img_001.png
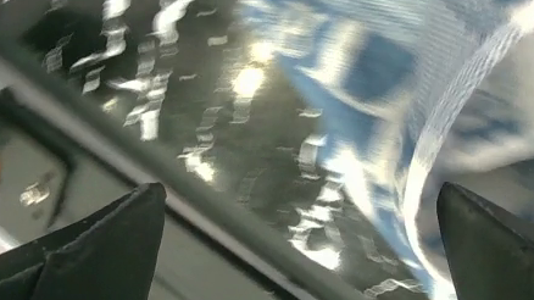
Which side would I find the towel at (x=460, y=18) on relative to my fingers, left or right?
Right, judging by the image.
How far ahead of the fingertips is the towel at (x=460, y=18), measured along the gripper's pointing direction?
Close to 5.5cm.
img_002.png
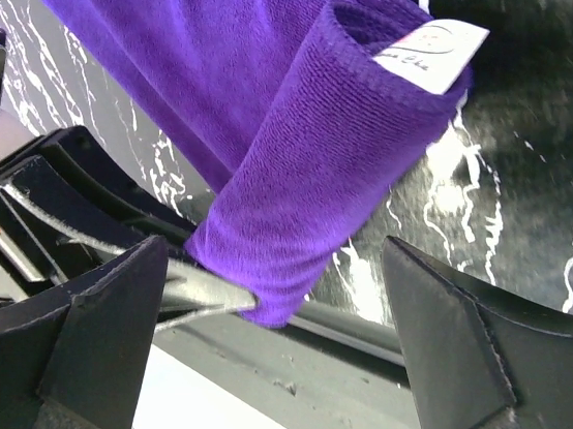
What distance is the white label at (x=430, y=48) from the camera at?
Looks like 11.5cm.
